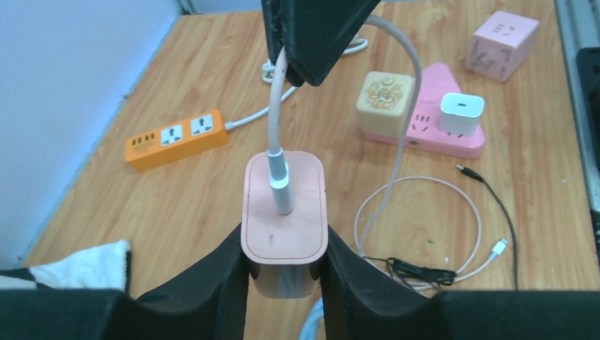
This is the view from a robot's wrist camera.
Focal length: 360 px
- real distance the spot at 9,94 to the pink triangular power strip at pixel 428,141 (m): 0.58
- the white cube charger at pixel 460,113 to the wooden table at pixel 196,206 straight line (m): 0.35
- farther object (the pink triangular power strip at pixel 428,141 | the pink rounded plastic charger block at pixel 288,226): pink triangular power strip
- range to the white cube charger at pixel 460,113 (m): 0.40
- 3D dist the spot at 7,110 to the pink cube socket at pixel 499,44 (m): 0.68
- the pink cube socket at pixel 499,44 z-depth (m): 0.47
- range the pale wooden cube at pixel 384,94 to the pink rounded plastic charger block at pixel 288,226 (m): 0.34
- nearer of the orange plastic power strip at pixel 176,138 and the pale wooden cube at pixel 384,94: pale wooden cube
